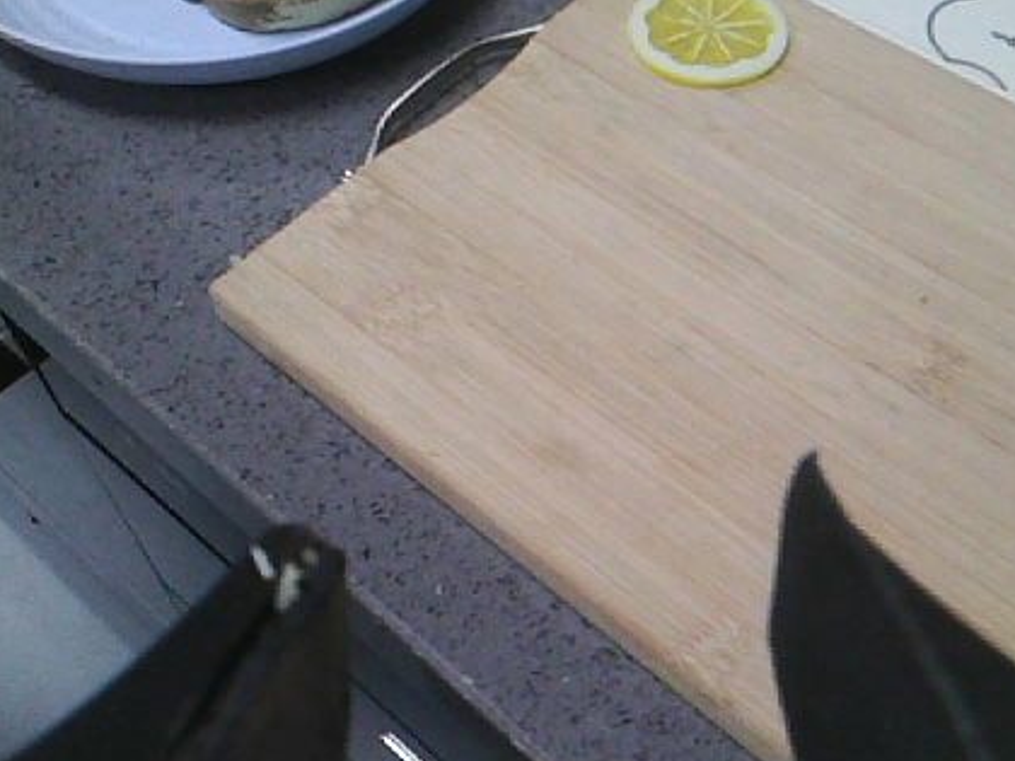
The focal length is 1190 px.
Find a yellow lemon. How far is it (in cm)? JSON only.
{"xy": [706, 32], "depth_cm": 43.6}
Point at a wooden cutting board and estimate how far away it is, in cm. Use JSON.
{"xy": [619, 291], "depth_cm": 36.8}
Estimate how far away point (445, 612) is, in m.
0.321
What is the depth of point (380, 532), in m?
0.335
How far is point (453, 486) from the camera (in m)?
0.330
